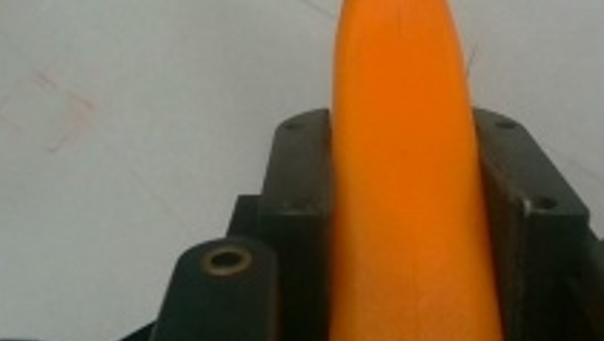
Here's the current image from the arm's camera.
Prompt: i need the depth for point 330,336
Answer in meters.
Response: 0.080

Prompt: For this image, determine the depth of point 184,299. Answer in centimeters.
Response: 6.6

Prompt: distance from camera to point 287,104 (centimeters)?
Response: 21.8

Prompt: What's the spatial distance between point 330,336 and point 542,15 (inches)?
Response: 6.5

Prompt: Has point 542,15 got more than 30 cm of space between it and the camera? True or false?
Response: false

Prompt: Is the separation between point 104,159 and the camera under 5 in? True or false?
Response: false

